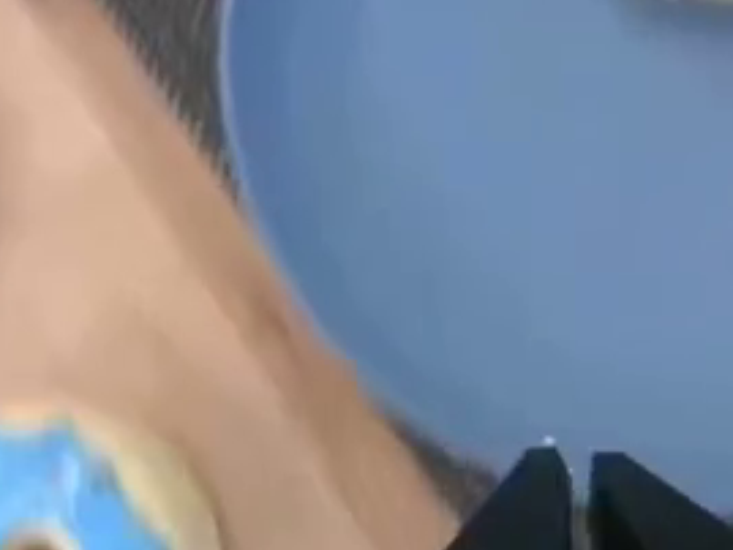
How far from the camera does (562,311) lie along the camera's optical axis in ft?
0.647

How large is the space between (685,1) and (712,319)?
75 millimetres

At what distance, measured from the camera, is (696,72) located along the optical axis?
20.0 cm

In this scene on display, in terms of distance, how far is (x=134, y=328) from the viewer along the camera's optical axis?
0.776 feet

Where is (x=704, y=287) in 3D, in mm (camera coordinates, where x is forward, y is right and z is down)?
(191, 76, 3)

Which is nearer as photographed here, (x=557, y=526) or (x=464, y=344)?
(x=557, y=526)

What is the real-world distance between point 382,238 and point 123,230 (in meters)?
0.076

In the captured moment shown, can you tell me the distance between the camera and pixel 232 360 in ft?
0.748

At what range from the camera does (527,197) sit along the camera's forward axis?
20.5 centimetres

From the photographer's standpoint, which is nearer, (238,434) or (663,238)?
(663,238)

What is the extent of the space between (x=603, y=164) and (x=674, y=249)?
0.026 m

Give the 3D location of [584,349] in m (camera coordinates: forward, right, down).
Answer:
(0.193, 0.049, 0.017)

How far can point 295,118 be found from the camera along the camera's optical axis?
8.17 inches

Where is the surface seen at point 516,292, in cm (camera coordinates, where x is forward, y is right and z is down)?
(20.0, 3.4, 0.4)

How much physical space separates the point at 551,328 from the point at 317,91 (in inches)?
3.04

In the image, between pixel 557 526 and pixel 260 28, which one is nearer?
pixel 557 526

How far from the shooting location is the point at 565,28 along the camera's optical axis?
0.209m

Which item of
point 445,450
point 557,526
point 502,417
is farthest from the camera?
point 445,450

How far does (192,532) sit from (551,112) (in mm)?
127

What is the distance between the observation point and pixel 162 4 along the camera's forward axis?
24.6 centimetres

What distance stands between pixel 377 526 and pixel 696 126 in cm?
12.1

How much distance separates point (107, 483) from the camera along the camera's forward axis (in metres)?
0.202

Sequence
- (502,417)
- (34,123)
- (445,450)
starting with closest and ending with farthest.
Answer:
(502,417) → (445,450) → (34,123)
